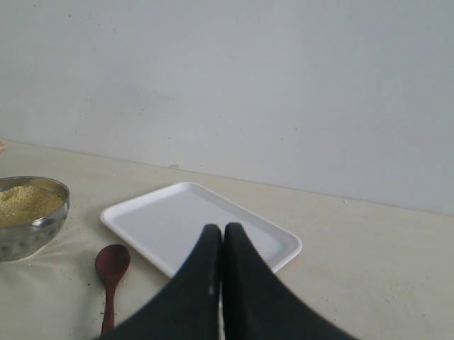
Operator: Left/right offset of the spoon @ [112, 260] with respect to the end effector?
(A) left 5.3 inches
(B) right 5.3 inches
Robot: A
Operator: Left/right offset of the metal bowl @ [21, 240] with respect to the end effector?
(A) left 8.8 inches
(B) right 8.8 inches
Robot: A
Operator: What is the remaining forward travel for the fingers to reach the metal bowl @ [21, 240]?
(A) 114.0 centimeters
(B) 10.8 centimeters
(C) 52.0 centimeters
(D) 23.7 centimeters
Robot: D
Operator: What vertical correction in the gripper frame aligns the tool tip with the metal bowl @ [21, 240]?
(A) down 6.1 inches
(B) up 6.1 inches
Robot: A
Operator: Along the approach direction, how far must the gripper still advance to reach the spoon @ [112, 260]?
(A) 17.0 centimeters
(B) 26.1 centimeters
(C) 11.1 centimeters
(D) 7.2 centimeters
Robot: B
